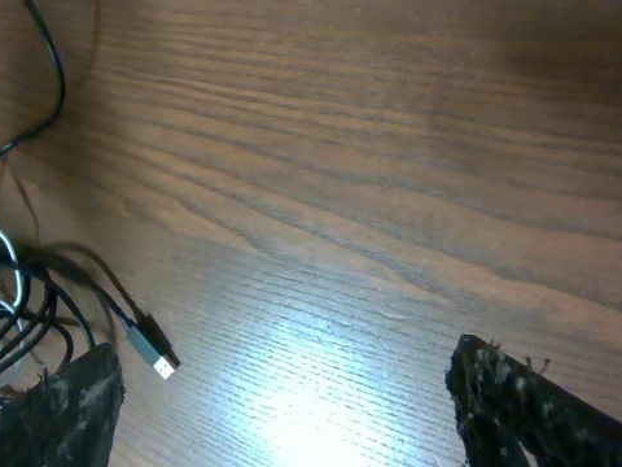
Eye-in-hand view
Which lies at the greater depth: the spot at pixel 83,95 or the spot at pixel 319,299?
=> spot at pixel 83,95
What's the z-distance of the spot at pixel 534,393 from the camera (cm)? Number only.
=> 7.4
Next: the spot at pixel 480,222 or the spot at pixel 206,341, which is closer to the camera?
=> spot at pixel 480,222
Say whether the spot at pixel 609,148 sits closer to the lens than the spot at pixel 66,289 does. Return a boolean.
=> True
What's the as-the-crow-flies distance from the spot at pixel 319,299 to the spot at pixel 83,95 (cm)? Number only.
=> 21.2
